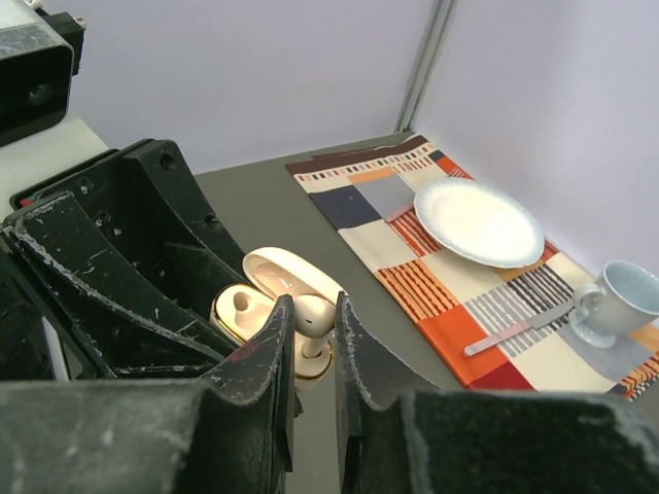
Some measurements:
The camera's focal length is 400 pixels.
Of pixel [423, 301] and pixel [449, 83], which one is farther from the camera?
Pixel [449, 83].
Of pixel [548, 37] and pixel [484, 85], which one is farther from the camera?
Pixel [484, 85].
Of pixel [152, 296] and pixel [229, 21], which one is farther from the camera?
Pixel [229, 21].
